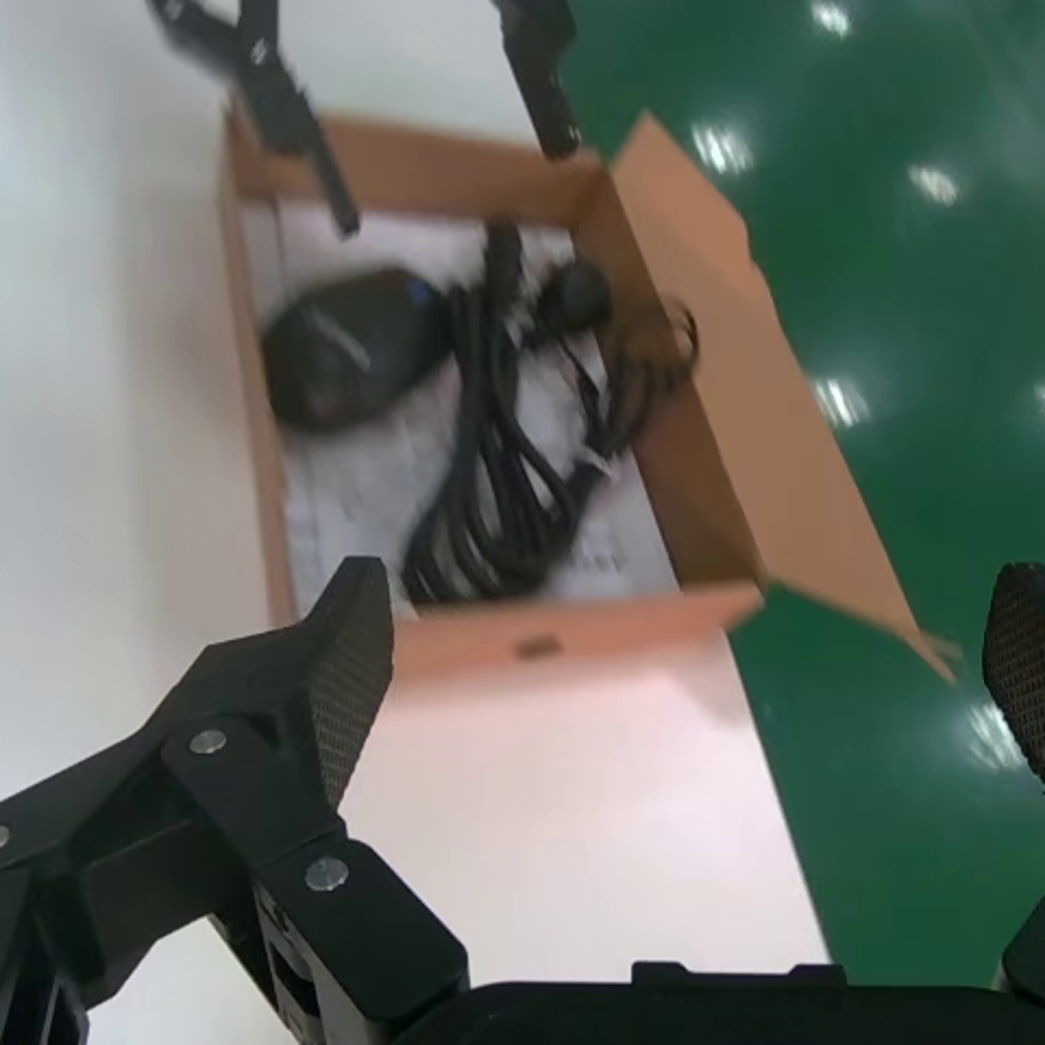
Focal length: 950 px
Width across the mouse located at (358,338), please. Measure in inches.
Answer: 2.1 in
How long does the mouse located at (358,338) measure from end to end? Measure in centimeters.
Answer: 7.7 cm
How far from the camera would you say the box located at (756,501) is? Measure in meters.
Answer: 0.379 m
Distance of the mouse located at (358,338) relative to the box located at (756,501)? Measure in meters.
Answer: 0.165 m
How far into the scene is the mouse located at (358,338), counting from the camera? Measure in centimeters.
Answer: 35.6 cm
